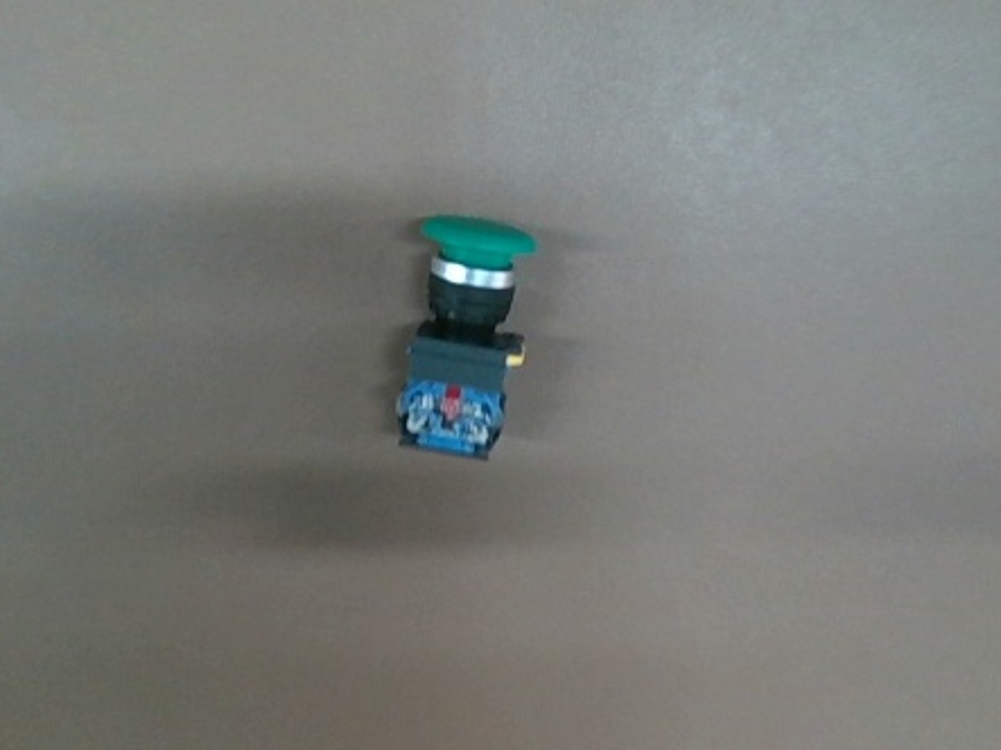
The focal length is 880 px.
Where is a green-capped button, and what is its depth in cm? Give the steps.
Location: (473, 242)
Endpoints: (424, 234), (535, 252)
Size in pixels = sqrt((535 - 424)**2 + (252 - 234)**2) = 112 px
Physical size ~ 3.6 cm
Distance from the camera = focal length * physical size / size in pixels = 880 * 3.6 / 112 = 28.3 cm
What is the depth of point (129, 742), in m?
0.375
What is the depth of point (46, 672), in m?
0.363
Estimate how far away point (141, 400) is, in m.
0.326
